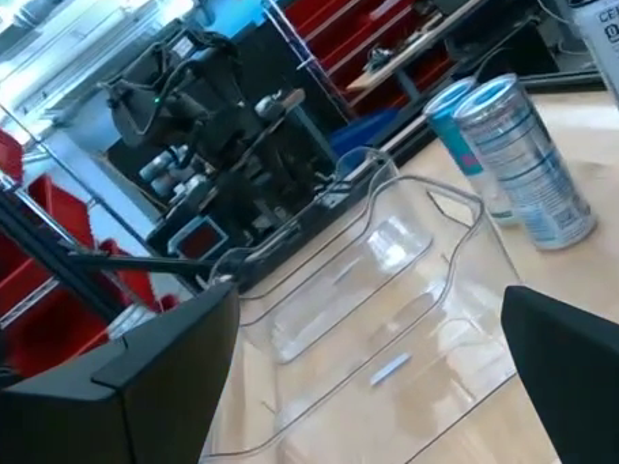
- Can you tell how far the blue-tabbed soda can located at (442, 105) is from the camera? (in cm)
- I'd estimate 38 centimeters.
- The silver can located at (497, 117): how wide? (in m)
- roughly 0.04 meters
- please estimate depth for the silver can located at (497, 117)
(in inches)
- Close to 12 inches.
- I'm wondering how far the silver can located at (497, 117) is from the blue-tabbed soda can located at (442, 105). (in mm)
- Estimated: 79 millimeters.
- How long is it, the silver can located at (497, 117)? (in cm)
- I'd say 14 centimeters.
